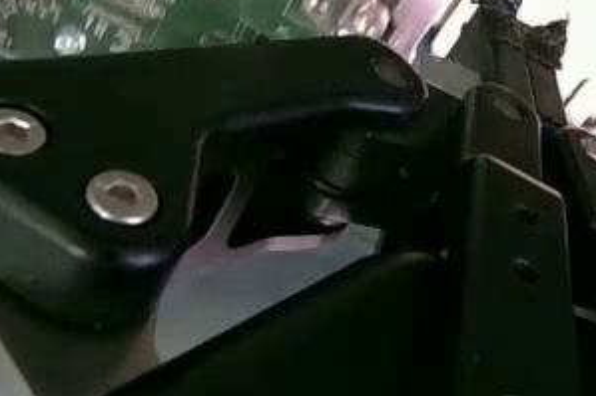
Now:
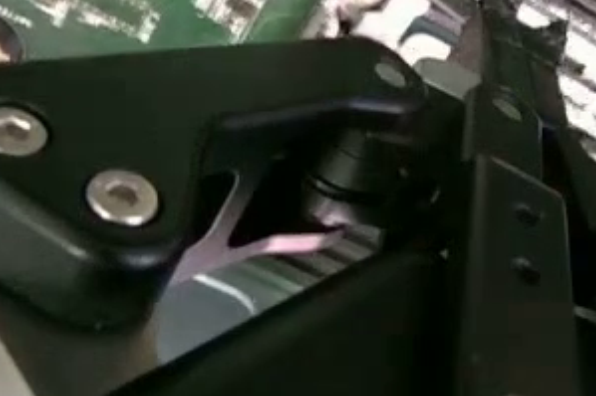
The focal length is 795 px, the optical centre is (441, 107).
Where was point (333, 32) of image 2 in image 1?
out of view
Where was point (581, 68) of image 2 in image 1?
out of view
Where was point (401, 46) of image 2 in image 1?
out of view
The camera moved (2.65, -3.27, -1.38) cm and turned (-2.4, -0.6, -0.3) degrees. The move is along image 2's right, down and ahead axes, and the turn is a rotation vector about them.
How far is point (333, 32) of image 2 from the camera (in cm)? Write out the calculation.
Same point in image 1: out of view, so can't triangulate
Depth ≈ 19.8 cm
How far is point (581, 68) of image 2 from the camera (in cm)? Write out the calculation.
Same point in image 1: out of view, so can't triangulate
Depth ≈ 20.5 cm
